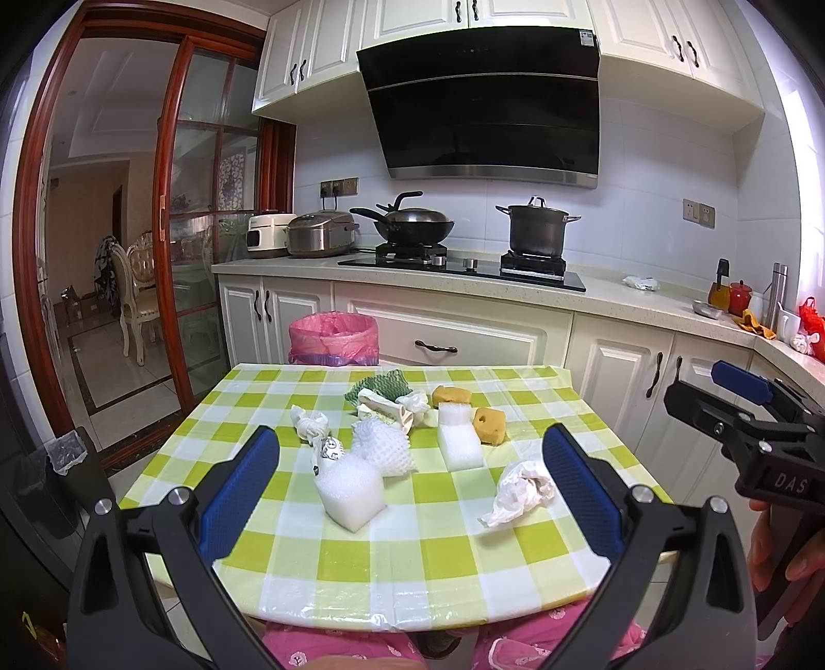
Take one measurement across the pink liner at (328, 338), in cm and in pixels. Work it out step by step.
Physical size ≈ 22.9 cm
Opposite edges: (290, 338), (378, 338)
Size in pixels = 378 - 290 = 88 px
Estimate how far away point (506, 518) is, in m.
0.284
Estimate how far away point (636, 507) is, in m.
0.060
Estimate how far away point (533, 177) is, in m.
1.080
